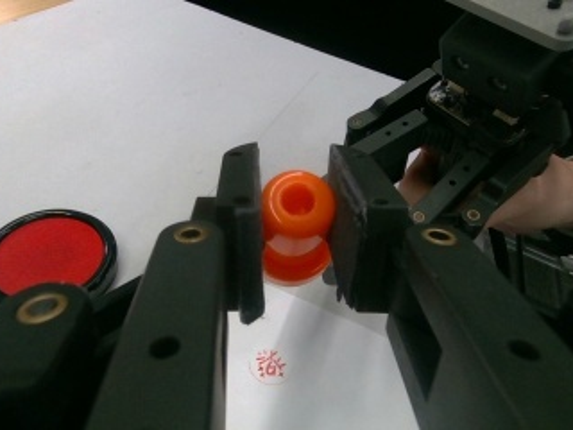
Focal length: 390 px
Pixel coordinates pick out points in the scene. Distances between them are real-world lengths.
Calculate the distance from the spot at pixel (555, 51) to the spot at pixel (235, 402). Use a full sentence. The Euclidean distance from the spot at pixel (555, 51) to the spot at pixel (235, 402) measures 19.8 centimetres.
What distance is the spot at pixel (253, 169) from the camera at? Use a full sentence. From the viewpoint of this photo, the spot at pixel (253, 169) is 9.9 centimetres away.
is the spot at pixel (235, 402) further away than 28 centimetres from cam nope
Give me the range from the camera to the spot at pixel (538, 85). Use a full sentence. The spot at pixel (538, 85) is at a depth of 15.3 centimetres.
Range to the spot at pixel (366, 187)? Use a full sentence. The estimated depth of the spot at pixel (366, 187) from the camera is 9.2 centimetres.
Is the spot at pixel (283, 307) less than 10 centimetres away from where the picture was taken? nope
